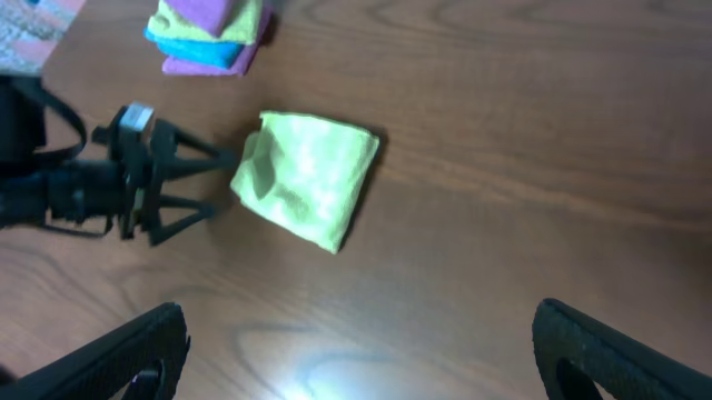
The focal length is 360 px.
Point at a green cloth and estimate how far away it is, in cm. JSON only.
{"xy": [309, 153], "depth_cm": 41.0}
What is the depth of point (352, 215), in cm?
40.8
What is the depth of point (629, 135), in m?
0.345
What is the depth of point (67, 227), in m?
0.551
